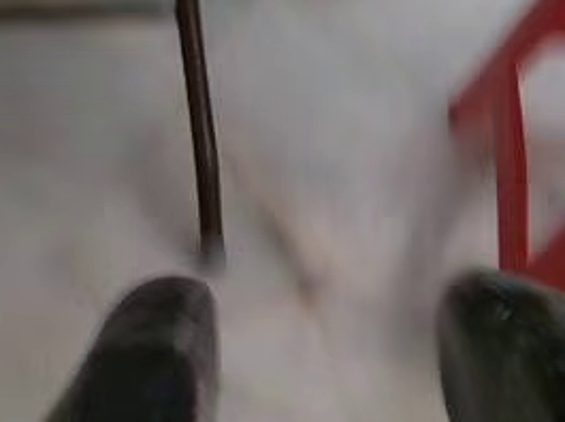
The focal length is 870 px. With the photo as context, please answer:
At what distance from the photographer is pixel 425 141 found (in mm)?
917

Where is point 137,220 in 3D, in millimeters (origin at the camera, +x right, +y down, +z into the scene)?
(-141, 10, 832)

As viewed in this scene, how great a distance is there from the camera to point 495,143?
83.9cm

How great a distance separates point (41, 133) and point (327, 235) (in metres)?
0.30

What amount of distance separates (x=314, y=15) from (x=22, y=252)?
411mm

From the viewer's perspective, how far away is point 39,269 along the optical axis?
0.80 metres

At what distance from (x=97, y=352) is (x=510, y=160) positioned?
2.487 ft

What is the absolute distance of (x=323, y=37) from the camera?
95.5cm

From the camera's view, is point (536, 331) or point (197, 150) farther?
point (197, 150)

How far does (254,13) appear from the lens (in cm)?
95.5

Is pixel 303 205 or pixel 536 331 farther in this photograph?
pixel 303 205

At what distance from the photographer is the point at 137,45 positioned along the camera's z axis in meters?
0.91

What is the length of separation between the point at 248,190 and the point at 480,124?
0.25 meters

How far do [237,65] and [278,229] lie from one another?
192mm

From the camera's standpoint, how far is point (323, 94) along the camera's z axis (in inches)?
36.39

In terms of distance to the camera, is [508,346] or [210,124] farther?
[210,124]

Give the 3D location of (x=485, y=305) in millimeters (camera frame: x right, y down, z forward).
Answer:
(20, 10, 89)

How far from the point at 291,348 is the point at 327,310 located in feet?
0.17

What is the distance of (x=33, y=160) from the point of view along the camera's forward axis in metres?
0.84

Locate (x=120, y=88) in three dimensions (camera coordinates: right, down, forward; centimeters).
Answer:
(-16.8, -12.6, 88.9)

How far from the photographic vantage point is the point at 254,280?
0.83m
